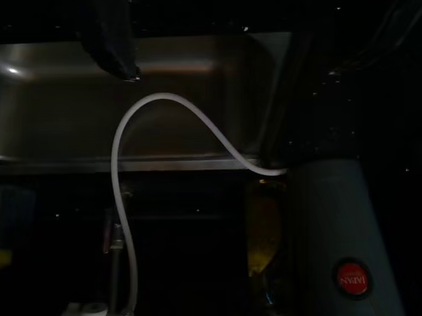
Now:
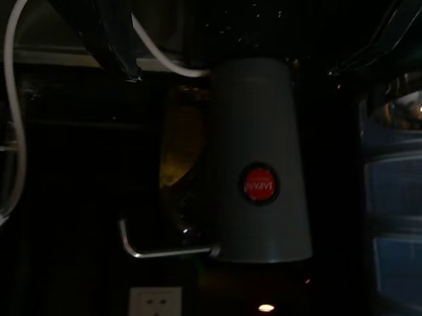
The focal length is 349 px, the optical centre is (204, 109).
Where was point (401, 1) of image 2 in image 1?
on the gripper
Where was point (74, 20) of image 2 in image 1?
on the gripper
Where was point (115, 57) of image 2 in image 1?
on the gripper
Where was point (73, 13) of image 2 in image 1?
on the gripper
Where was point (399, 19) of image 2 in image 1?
on the gripper
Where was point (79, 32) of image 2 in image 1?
on the gripper
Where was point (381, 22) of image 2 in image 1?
on the gripper
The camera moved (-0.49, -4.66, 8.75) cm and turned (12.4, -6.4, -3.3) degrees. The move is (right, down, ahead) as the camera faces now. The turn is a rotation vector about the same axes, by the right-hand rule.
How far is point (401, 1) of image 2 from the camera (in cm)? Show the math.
Same point in image 1: it moves with the camera, so can't triangulate
Estimated depth ≈ 7.0 cm
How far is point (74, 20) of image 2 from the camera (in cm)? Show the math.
Same point in image 1: it moves with the camera, so can't triangulate
Estimated depth ≈ 7.8 cm
